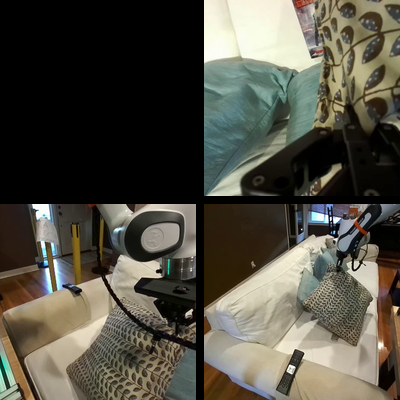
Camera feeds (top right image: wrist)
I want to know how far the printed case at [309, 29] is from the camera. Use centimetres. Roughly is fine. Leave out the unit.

50

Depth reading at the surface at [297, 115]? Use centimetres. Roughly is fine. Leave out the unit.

47

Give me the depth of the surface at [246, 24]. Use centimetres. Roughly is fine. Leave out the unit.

57

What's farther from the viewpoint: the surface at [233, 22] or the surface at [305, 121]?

surface at [233, 22]

